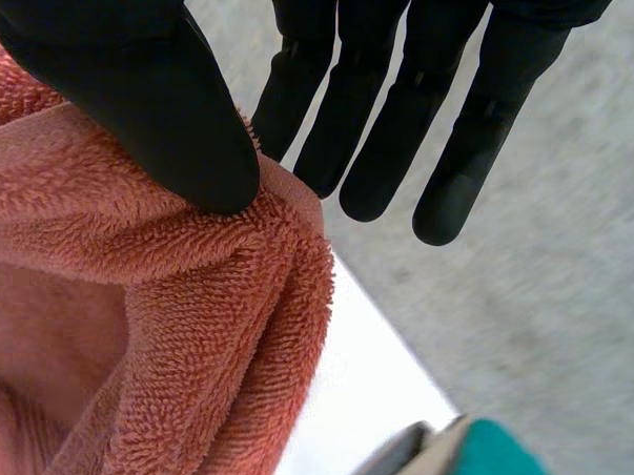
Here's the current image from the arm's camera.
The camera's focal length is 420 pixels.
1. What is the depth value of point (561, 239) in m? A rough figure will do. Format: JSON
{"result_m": 0.57}
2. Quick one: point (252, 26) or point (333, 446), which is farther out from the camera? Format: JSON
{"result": "point (252, 26)"}
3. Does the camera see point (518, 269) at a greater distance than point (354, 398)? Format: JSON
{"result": true}
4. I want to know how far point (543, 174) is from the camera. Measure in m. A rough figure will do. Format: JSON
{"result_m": 0.58}
